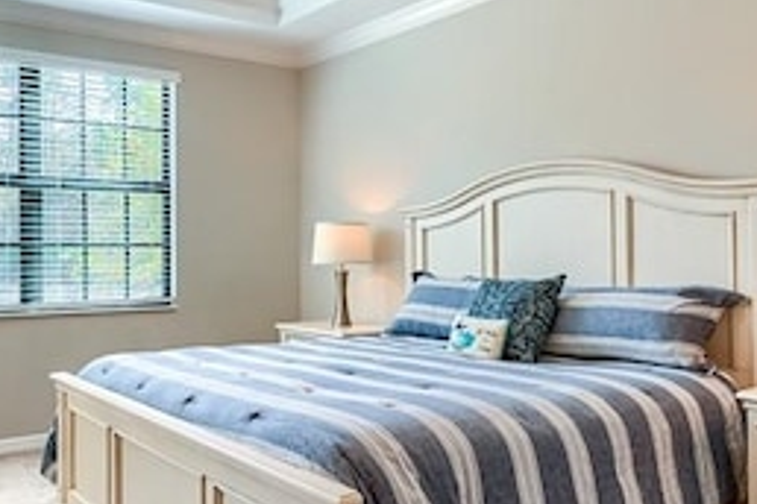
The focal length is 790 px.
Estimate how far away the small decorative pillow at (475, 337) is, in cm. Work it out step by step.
Endpoints: (449, 334), (506, 340)
Physical size ≈ 23.9 cm
Size in the image = sqrt((506 - 449)^2 + (340 - 334)^2) = 57 px
Depth = focal length * physical size / size in the image = 790 * 23.9 / 57 = 331.2 cm
